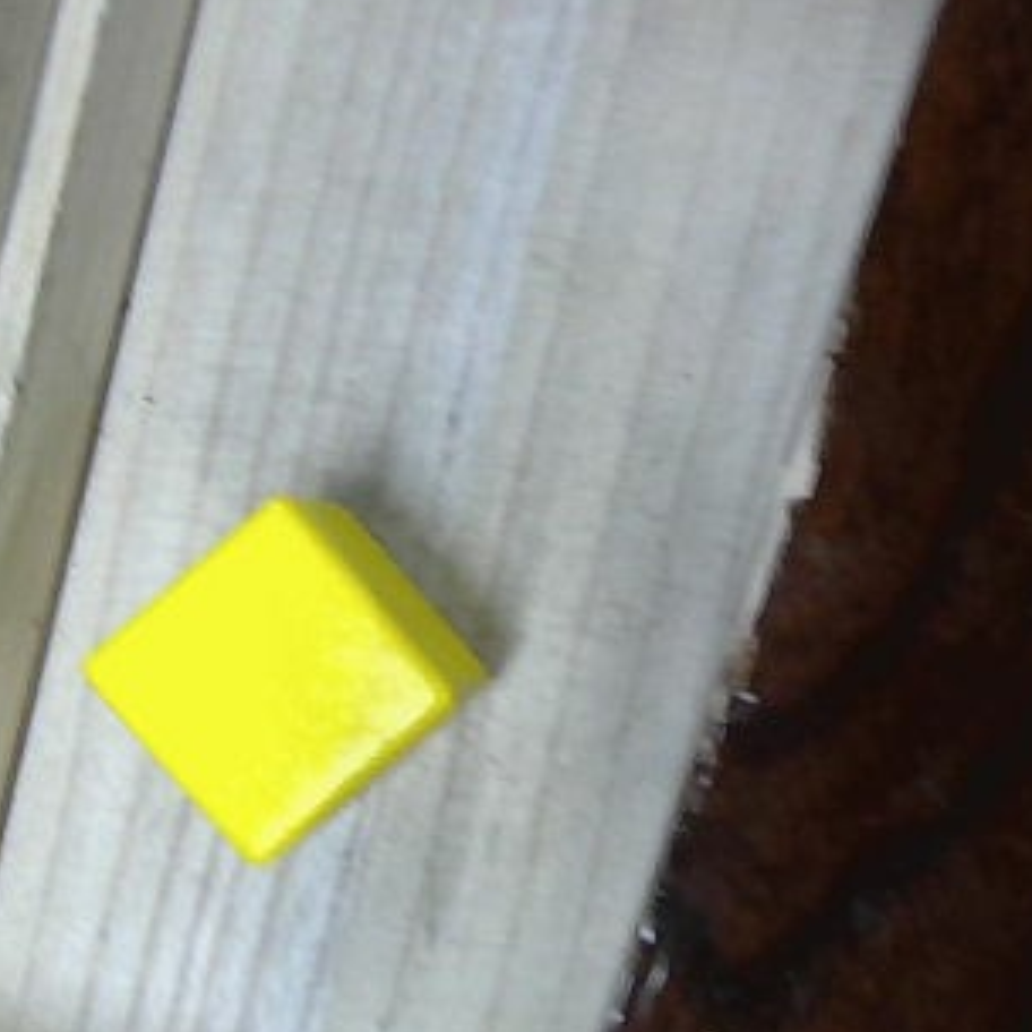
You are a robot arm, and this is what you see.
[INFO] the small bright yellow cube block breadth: 5.4 cm
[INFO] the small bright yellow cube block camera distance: 27.8 cm
